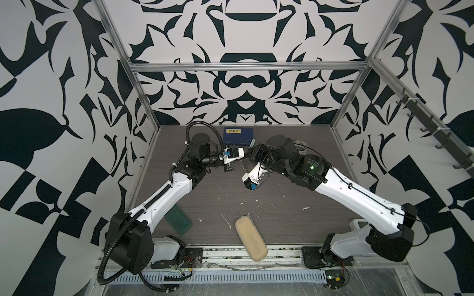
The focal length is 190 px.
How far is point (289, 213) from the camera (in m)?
0.866
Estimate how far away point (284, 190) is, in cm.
94.6
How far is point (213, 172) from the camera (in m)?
0.710
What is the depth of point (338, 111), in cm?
118.9
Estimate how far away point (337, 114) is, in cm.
120.4
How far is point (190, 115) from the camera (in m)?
1.214
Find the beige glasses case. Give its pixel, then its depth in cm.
(251, 238), 76.6 cm
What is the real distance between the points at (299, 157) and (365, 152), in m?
0.674
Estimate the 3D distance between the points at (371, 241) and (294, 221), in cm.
40.6
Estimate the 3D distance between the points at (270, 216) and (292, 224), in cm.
10.3
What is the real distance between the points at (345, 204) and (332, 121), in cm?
93.2
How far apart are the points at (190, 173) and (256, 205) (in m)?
0.448
